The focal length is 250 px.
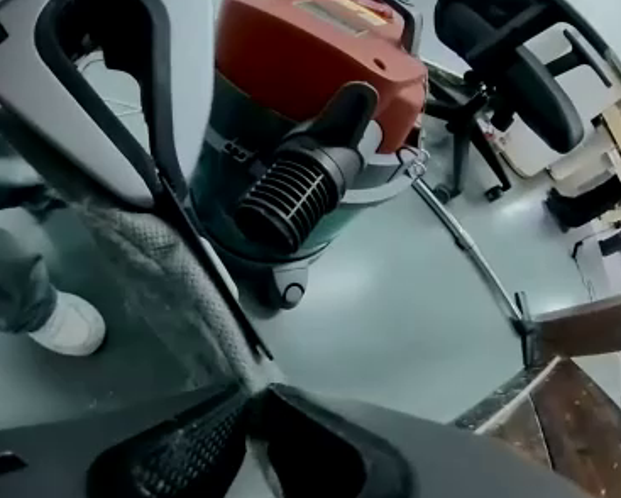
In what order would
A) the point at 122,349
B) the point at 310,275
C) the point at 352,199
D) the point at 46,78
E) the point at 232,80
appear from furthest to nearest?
the point at 310,275 → the point at 122,349 → the point at 352,199 → the point at 232,80 → the point at 46,78

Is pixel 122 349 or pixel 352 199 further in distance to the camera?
pixel 122 349

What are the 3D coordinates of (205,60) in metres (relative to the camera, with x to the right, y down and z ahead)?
(-0.037, -0.073, 0.079)

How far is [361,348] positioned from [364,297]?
0.12 meters

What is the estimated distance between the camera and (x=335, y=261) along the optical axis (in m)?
0.63

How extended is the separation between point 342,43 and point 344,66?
0.83 inches

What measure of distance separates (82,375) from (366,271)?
679 mm

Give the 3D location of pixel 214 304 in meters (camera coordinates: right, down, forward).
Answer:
(-0.035, 0.021, 0.089)

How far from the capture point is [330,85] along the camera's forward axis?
0.17 metres

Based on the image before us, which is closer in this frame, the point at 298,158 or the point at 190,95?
the point at 190,95

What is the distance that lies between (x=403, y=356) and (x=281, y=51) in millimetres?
658

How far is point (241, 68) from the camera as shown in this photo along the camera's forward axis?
17.9 centimetres

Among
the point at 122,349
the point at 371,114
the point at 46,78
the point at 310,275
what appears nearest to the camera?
the point at 46,78

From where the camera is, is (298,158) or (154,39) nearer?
(154,39)

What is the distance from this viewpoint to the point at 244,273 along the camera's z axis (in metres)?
0.49

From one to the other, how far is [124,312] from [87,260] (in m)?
0.15

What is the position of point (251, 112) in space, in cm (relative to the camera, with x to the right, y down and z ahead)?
(-4.7, -11.6, 19.9)

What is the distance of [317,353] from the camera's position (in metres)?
0.53

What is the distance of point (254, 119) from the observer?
201 millimetres

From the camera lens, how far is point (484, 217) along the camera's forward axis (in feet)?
3.15

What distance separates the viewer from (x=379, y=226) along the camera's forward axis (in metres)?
0.72

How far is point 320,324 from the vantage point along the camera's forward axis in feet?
1.82

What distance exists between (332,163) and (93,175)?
141 millimetres
